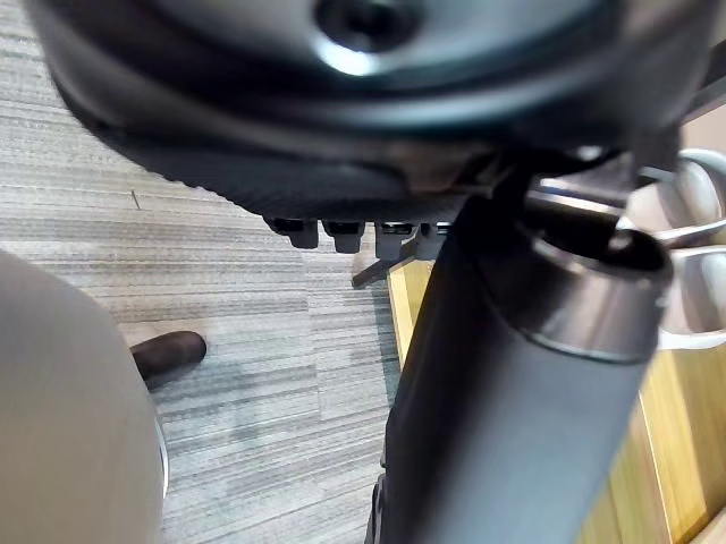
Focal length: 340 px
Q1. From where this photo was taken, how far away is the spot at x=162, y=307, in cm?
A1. 51.1 centimeters

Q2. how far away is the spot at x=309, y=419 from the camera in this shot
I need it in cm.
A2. 58.9 centimeters

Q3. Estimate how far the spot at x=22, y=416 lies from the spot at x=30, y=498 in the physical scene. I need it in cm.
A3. 2.9 centimeters

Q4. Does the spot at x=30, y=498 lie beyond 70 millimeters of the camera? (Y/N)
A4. Y

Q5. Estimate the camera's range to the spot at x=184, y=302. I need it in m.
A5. 0.525 meters

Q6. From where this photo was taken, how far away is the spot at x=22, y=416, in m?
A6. 0.120 meters

